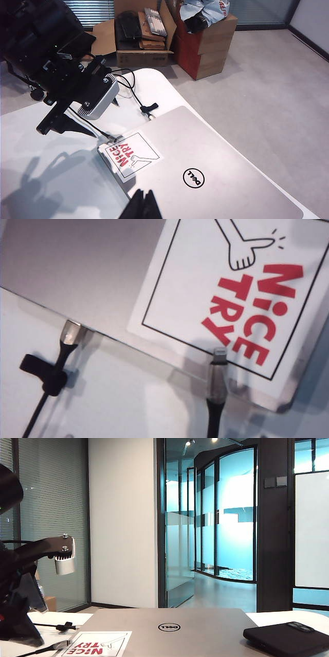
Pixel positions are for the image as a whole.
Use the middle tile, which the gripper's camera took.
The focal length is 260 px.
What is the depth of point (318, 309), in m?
0.117
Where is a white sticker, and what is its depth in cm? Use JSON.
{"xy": [247, 285], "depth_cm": 12.8}
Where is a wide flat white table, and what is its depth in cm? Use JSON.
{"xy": [137, 435], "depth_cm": 16.6}
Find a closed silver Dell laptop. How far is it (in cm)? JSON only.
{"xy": [80, 262], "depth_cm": 16.7}
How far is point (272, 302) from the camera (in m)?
0.124
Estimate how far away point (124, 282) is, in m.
0.154
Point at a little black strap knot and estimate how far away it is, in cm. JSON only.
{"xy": [48, 372], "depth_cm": 19.2}
